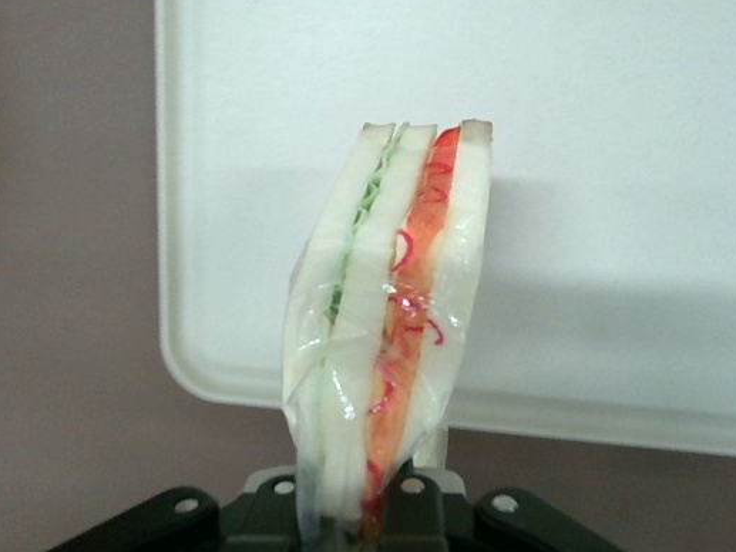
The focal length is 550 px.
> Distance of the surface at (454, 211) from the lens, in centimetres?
About 14.4 centimetres.
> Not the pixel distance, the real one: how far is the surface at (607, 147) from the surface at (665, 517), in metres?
Best guess: 0.210 metres.
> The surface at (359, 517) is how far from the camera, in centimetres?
It's 11.6 centimetres away.
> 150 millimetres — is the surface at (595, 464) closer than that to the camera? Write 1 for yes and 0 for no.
0
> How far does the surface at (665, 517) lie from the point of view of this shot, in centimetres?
30.2 centimetres.
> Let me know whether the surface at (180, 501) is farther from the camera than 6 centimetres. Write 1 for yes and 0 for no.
1
